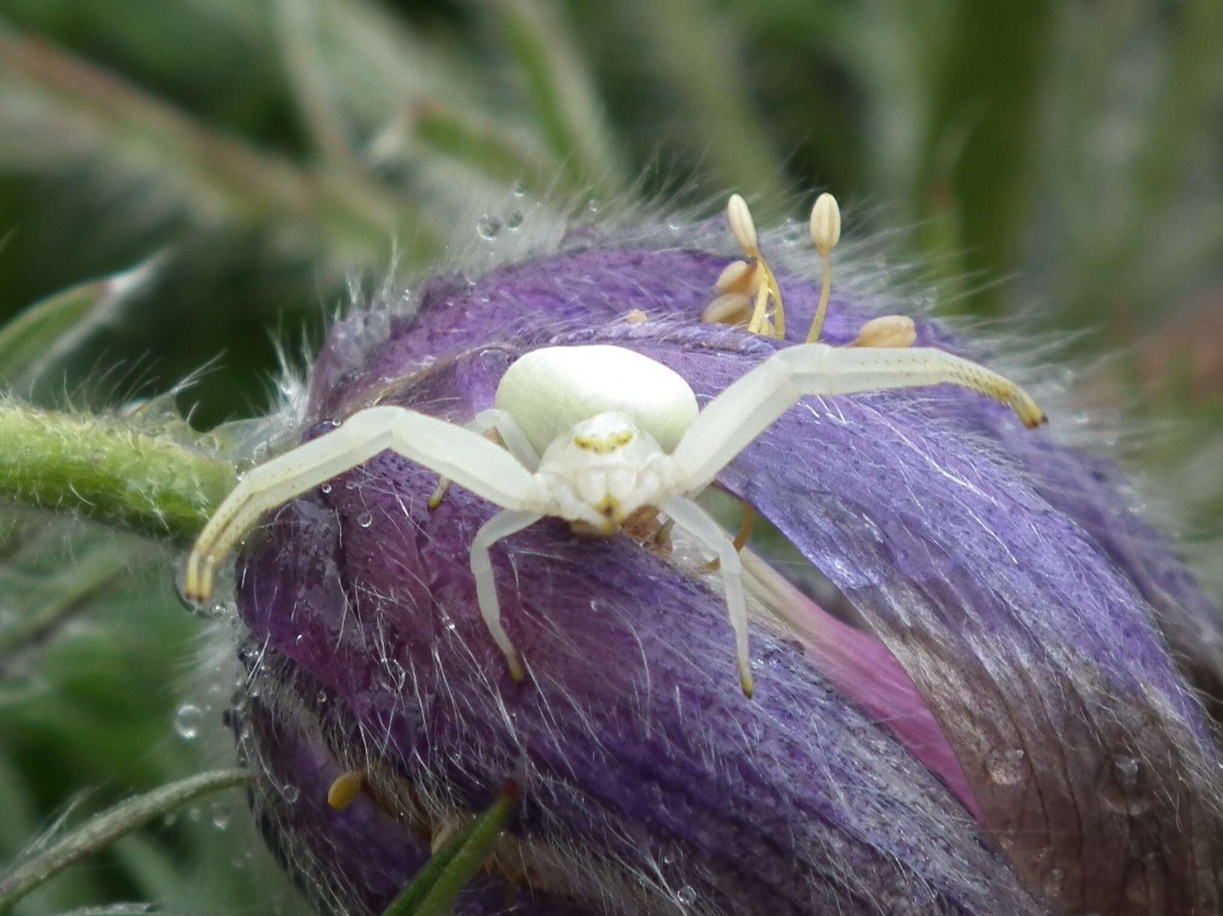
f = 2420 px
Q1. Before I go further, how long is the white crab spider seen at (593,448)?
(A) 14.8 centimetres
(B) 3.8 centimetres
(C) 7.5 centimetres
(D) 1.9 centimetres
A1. (D)

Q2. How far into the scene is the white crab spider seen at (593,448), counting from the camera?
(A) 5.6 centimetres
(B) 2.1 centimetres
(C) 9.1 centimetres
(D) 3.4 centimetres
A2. (A)

